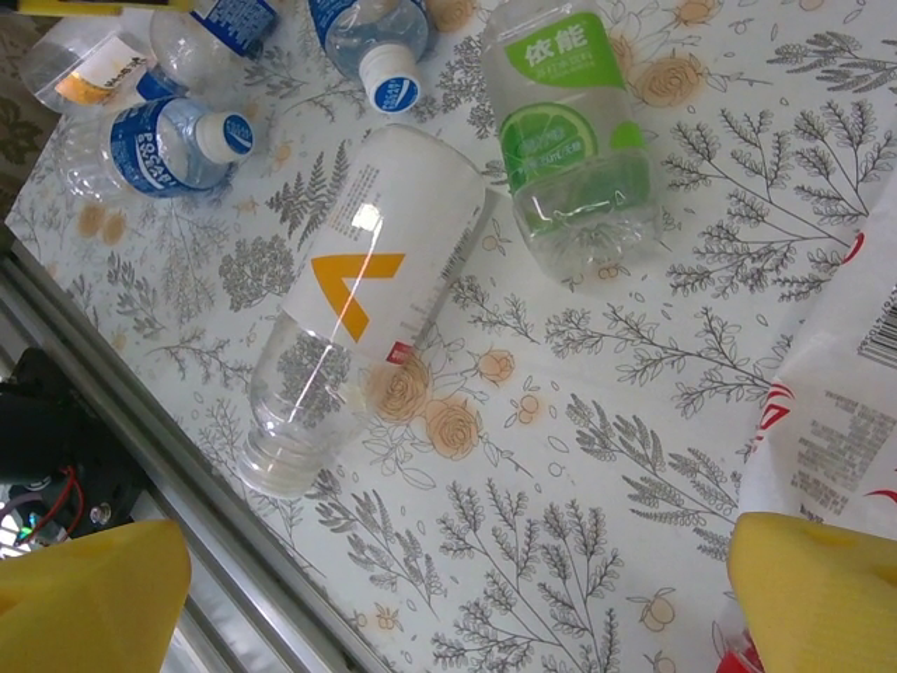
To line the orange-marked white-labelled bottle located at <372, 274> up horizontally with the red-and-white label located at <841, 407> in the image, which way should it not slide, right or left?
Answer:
Left
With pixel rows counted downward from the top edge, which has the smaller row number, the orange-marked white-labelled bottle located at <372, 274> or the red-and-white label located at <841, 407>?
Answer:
The orange-marked white-labelled bottle
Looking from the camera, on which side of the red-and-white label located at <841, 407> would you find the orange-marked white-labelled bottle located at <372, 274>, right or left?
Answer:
Left
